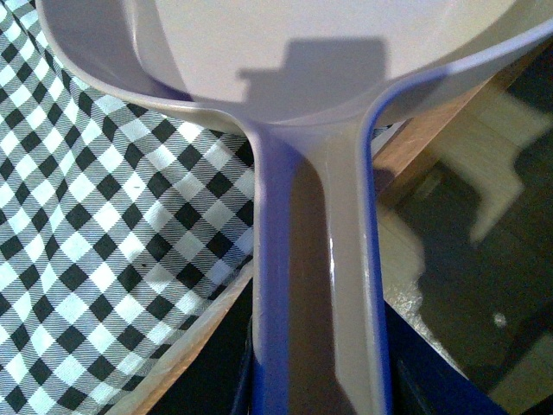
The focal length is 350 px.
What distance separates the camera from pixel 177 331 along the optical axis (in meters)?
0.17

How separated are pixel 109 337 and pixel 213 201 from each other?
0.08m

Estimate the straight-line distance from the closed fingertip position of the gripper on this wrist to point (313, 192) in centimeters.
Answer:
2.8

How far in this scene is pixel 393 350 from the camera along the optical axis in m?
0.08

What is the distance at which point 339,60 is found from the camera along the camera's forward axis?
6.33 inches

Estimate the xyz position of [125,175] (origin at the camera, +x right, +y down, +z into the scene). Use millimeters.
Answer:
(-72, -18, 166)

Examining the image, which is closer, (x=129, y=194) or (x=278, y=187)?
(x=278, y=187)

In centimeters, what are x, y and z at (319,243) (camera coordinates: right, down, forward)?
(1.1, 0.8, 9.0)

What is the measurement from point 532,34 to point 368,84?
8.1cm

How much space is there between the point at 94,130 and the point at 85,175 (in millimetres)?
23

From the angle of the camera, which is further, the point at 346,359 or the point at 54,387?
the point at 54,387

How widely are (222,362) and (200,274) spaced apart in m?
0.10

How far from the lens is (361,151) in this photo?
80 millimetres

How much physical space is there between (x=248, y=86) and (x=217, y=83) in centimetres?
1.6

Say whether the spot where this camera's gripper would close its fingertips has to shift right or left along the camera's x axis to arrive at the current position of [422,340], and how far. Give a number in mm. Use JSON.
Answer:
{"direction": "right", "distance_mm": 24}

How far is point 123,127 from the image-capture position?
6.63 inches

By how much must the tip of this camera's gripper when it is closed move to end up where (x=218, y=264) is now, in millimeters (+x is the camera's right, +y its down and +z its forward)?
(-37, 4, 65)

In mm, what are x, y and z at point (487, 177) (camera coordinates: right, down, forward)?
(387, -63, 626)

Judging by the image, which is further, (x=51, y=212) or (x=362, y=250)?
(x=51, y=212)

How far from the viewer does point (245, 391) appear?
0.07 m

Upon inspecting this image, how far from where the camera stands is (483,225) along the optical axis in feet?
1.91

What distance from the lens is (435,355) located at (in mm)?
73

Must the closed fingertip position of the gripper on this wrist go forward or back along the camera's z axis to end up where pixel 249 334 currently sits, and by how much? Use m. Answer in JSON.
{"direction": "back", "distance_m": 0.025}

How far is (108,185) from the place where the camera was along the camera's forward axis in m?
0.17

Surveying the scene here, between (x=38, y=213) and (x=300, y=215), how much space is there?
15.8 centimetres
